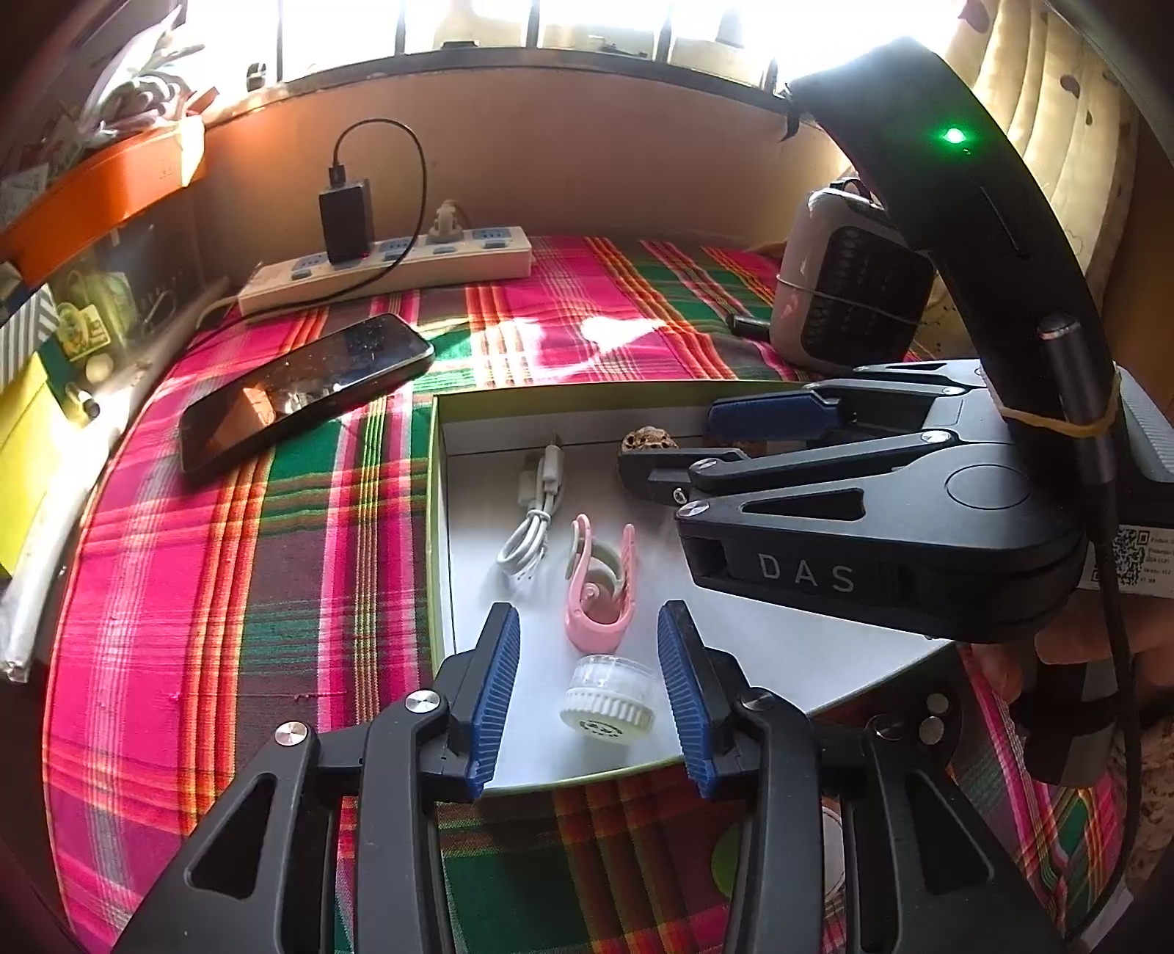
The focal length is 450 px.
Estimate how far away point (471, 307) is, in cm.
29.3
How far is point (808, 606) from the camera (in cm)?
7.7
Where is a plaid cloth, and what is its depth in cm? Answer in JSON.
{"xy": [246, 604], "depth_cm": 14.0}
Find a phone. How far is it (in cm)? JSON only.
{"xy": [360, 362], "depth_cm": 22.4}
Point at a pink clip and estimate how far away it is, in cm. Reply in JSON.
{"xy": [601, 597], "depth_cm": 14.6}
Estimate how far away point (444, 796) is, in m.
0.066
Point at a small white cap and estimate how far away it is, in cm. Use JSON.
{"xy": [605, 704], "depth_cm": 11.0}
